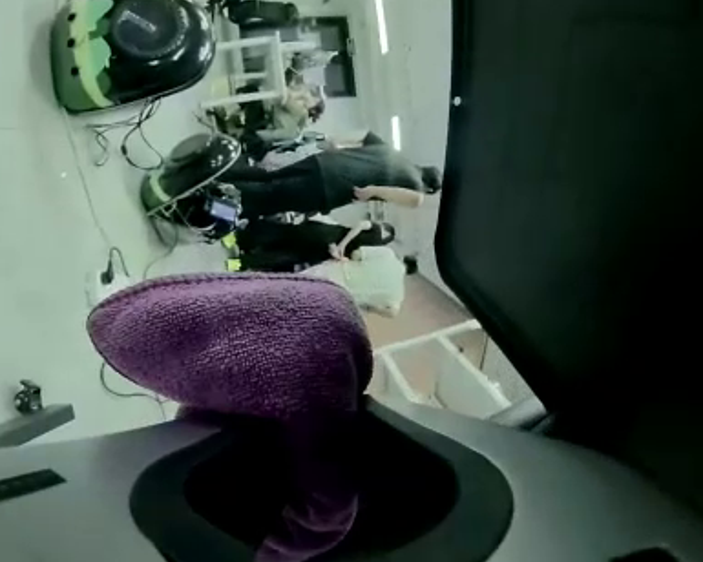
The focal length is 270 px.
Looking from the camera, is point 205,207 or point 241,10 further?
point 241,10

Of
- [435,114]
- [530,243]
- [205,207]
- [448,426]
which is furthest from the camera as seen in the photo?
[435,114]

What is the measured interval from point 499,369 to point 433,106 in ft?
11.251

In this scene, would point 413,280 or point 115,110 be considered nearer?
point 115,110

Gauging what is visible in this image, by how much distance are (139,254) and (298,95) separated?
2280 millimetres

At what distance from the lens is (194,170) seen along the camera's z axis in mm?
854

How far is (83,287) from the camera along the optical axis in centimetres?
49.8

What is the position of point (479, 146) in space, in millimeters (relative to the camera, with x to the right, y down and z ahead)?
(73, -74, 138)

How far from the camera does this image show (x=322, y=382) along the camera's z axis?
87 millimetres

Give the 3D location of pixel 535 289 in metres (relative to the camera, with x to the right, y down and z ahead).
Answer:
(0.094, 0.005, 0.129)

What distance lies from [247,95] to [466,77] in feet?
8.294

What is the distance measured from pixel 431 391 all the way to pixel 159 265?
212.8cm

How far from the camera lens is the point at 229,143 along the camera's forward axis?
93.2 cm

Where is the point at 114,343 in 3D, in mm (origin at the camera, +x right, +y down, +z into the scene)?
(-76, 22, 71)

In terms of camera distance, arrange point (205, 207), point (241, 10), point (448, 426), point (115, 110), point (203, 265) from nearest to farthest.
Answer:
point (448, 426), point (115, 110), point (205, 207), point (203, 265), point (241, 10)

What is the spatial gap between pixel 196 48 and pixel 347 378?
32.35 inches

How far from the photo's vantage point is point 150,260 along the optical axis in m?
0.894

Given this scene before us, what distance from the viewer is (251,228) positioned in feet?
7.631

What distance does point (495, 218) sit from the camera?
14.4 centimetres

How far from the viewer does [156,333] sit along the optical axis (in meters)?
0.073

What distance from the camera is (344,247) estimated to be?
2344 millimetres

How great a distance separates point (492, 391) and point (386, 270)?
1.179m

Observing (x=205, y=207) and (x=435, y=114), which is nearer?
(x=205, y=207)
